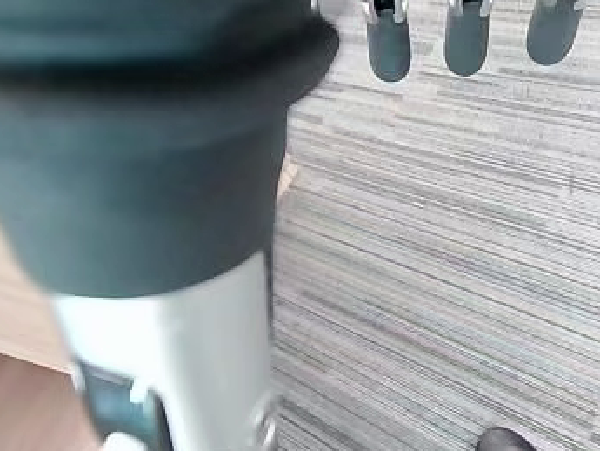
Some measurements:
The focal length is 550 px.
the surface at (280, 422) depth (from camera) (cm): 66
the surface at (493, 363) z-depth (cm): 59
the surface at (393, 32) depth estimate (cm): 17
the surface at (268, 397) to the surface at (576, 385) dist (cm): 56
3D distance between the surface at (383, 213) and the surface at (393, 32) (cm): 57
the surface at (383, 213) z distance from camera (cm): 73
